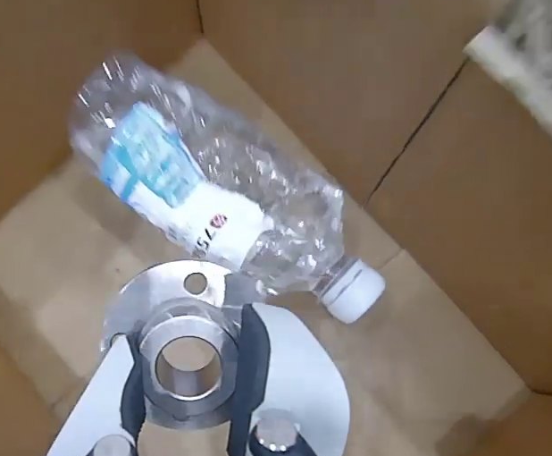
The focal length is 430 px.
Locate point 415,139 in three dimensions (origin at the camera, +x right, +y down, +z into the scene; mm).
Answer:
(54, -32, 186)

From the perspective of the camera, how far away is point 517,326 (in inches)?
8.46

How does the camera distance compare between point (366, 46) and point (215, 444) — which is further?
point (215, 444)

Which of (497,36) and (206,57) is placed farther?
(206,57)

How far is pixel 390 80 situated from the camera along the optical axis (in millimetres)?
176

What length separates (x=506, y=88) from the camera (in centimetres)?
13.8

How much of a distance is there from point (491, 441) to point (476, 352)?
0.156 feet

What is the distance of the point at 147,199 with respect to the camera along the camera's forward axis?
212 mm

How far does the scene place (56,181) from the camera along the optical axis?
0.873 feet

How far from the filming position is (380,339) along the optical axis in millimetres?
247

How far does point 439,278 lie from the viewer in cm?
24.8

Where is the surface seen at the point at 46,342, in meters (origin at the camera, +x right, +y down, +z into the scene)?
(-0.139, 0.070, 0.240)

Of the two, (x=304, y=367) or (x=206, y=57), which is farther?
(x=206, y=57)

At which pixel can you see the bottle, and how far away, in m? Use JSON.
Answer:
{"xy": [202, 180], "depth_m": 0.216}

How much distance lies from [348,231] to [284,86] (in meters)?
0.09

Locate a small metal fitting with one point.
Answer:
[183,335]

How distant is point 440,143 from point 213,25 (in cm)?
15.7

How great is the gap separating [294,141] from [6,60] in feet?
0.51

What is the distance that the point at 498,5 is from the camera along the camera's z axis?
12.5cm
